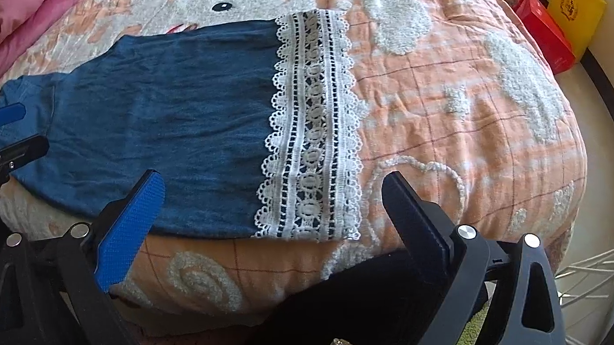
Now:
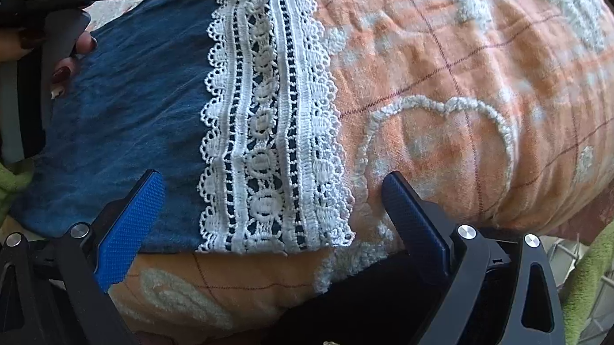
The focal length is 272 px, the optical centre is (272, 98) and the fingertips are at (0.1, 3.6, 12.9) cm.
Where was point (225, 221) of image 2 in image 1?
[277, 217]
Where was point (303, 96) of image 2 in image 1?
[341, 145]
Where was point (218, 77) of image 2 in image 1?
[279, 117]
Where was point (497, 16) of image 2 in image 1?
[474, 111]
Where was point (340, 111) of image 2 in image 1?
[360, 158]
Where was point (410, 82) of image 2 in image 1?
[406, 147]
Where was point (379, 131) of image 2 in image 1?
[381, 174]
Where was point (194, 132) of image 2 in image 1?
[258, 153]
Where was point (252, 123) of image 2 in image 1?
[304, 156]
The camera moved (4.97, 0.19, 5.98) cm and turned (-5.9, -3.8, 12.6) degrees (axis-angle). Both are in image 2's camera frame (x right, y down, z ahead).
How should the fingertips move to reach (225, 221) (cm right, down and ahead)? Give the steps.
In image 1: (277, 217)
Lens distortion: small
With the camera's turn undone = (277, 217) rotated by (5.9, 3.8, -12.6) degrees = (317, 180)
Parallax in x = 317 - 225 = 92 px
Pixels from centre = 317 - 272 = 45 px
Depth = (focal length * move right - pixels from centre * move ahead) / parallax = (272 * 4.97 - 45 * 5.98) / 92 = (1351.84 - 269.1) / 92 = 1082.74 / 92 = 11.8 cm
Right of the camera ~ -2.2 cm
Down from the camera ~ 5.8 cm
From the fingertips = (right, down, depth) - fingertips = (-2.2, 5.8, 11.8) - (0.1, 3.6, 12.9) = (-2.3, 2.2, -1.1) cm
Between the fingers? maybe
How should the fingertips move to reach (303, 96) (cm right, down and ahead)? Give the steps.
In image 1: (341, 145)
Lens distortion: small
With the camera's turn undone = (341, 145) rotated by (5.9, 3.8, -12.6) degrees = (365, 99)
Parallax in x = 365 - 303 = 62 px
Pixels from centre = 365 - 272 = 93 px
Depth = (focal length * move right - pixels from centre * move ahead) / parallax = (272 * 4.97 - 93 * 5.98) / 62 = (1351.84 - 556.14) / 62 = 795.7 / 62 = 12.8 cm
Right of the camera = (x - centre x) * depth / focal length = (303 - 272) * 12.8 / 272 = 1.5 cm
Down from the camera = (y - centre y) * depth / focal length = (96 - 98) * 12.8 / 272 = -0.1 cm
From the fingertips = (right, down, depth) - fingertips = (1.5, -0.1, 12.8) - (0.1, 3.6, 12.9) = (1.4, -3.7, -0.1) cm
Between the fingers? no
